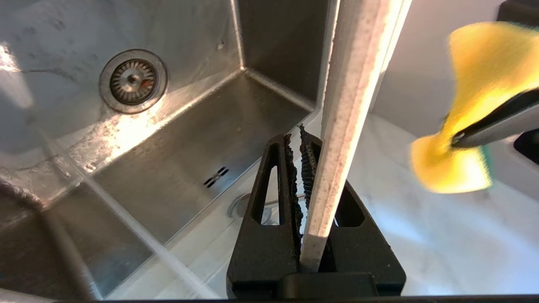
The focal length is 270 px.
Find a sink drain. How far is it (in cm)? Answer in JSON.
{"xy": [133, 74], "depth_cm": 45.1}
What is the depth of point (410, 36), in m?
0.524
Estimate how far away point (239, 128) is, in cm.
54.3
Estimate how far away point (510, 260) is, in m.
0.482
